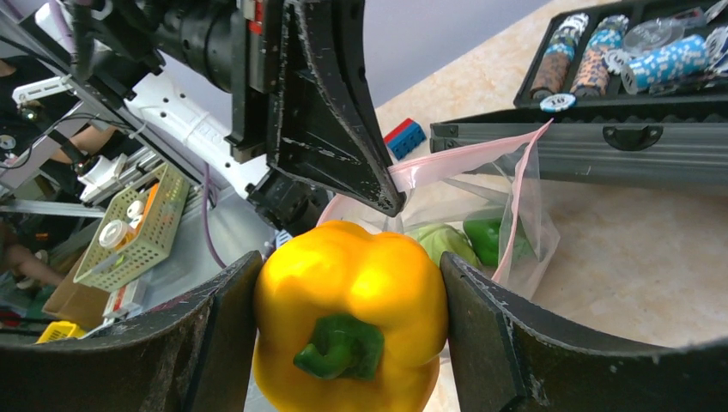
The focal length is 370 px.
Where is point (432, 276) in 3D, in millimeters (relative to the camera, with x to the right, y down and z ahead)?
(23, 23, 128)

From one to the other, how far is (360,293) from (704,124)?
0.253 m

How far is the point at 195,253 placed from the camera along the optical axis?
0.786 meters

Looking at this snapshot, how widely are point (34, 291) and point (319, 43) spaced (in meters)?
3.531

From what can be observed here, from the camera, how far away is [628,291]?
356 millimetres

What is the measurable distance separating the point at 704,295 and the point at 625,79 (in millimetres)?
256

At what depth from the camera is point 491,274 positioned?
41.3 centimetres

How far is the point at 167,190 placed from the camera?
3.039 feet

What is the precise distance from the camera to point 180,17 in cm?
22.1

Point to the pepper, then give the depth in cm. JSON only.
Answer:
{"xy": [351, 313], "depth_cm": 12.1}

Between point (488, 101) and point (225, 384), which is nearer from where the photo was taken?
point (225, 384)

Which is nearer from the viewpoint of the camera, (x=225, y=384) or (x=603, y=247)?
(x=225, y=384)

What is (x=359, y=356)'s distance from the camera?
12.2cm

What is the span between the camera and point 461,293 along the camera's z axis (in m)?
0.120

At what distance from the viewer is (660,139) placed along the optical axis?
0.240 meters

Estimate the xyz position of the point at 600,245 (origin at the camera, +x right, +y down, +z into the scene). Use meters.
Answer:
(0.253, 0.040, 0.394)

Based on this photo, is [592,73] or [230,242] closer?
[592,73]

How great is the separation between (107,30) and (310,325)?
254 mm
